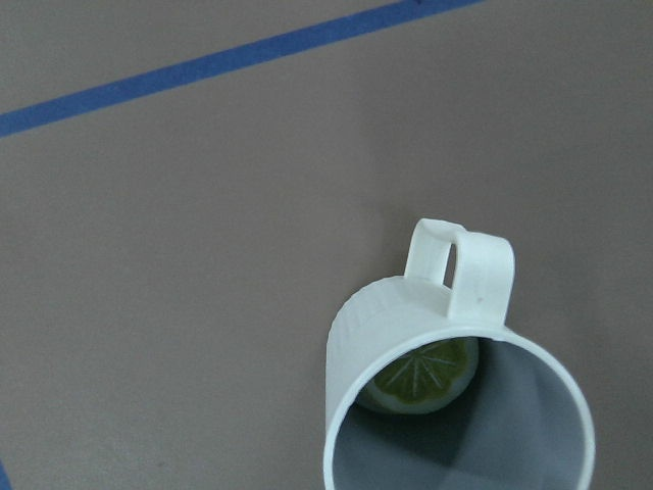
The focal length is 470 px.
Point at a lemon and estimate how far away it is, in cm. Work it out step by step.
Pixel: (427, 378)
Edges: (364, 406), (477, 357)
Span in pixels = √((477 − 364)² + (406 − 357)²) = 123 px
Physical span ≈ 5.7 cm
Distance from the camera = focal length × physical span / span in pixels = 470 × 5.7 / 123 = 21.8 cm
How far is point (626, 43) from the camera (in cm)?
22.1
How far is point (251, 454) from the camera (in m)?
0.24
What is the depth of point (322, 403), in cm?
24.1
